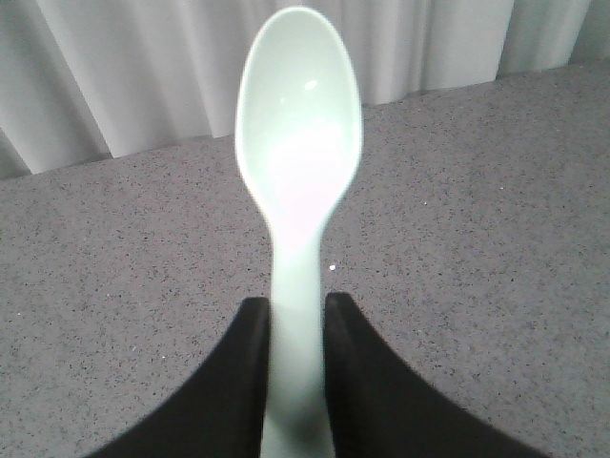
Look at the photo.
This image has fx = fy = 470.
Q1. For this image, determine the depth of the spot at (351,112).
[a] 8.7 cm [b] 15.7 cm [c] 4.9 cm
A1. [b] 15.7 cm

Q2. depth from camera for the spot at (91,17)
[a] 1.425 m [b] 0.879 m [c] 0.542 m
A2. [c] 0.542 m

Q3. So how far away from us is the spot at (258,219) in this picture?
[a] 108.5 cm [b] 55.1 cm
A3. [b] 55.1 cm

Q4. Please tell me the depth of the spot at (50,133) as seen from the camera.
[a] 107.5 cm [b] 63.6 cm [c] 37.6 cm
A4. [b] 63.6 cm

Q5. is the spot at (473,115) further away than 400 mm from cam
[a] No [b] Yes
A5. [b] Yes

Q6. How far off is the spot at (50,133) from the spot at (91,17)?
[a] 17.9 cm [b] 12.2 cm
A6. [a] 17.9 cm

